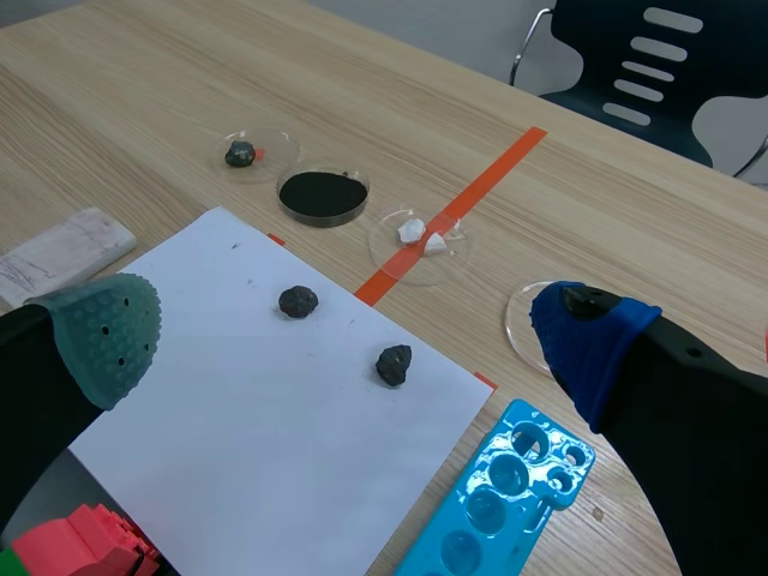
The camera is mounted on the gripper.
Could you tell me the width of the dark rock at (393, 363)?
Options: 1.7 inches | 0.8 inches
0.8 inches
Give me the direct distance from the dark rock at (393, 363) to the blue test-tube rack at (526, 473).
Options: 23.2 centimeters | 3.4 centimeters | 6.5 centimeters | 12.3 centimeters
12.3 centimeters
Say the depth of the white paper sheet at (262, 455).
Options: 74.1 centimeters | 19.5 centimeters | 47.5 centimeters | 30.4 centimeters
30.4 centimeters
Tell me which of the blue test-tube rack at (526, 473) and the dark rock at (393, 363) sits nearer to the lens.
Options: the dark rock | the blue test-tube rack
the blue test-tube rack
